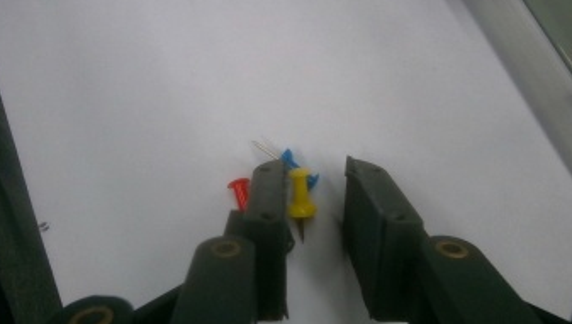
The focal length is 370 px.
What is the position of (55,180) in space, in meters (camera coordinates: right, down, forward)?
(-0.076, 0.006, 0.120)

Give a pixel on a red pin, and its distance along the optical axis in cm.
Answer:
(238,192), 11.2 cm

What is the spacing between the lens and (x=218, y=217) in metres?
0.11

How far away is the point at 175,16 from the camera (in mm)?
128

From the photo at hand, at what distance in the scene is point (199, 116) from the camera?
0.12 m

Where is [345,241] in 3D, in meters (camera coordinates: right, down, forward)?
(0.017, 0.023, 0.109)

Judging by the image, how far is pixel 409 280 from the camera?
71 mm

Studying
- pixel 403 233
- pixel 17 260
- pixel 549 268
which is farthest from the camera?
pixel 17 260

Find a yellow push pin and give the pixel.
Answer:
(301, 197)

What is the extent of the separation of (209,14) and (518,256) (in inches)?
4.88

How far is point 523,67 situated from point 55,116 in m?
0.15

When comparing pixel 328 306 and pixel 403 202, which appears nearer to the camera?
pixel 403 202

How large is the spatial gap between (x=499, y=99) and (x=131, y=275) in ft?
0.42

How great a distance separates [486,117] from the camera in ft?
0.38

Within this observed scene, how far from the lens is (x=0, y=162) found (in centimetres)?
20.1

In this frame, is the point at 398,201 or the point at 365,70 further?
the point at 365,70

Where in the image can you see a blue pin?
(289,158)

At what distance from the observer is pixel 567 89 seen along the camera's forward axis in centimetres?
11.4

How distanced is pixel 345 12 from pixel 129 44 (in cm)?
7.5

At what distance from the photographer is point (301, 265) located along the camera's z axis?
11.0cm
